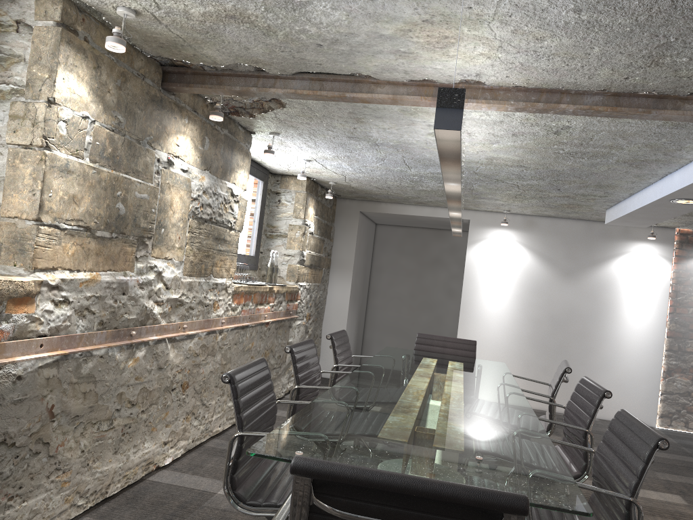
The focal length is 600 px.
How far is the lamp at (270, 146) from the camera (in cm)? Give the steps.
Edges: (273, 131), (266, 157)
Actual size ≈ 18.7 cm
Size in pixels = √((273 − 266)² + (157 − 131)²) = 27 px
Distance from the camera = focal length × actual size ÷ size in pixels = 600 × 18.7 ÷ 27 = 415.6 cm
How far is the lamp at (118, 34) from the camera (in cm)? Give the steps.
Edges: (126, 6), (113, 52)
Actual size ≈ 18.4 cm
Size in pixels = √((126 − 113)² + (52 − 6)²) = 48 px
Distance from the camera = focal length × actual size ÷ size in pixels = 600 × 18.4 ÷ 48 = 230.0 cm
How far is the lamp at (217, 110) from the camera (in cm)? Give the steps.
Edges: (220, 95), (220, 122)
Actual size ≈ 14.6 cm
Size in pixels = 122 − 95 = 27 px
Distance from the camera = focal length × actual size ÷ size in pixels = 600 × 14.6 ÷ 27 = 324.4 cm
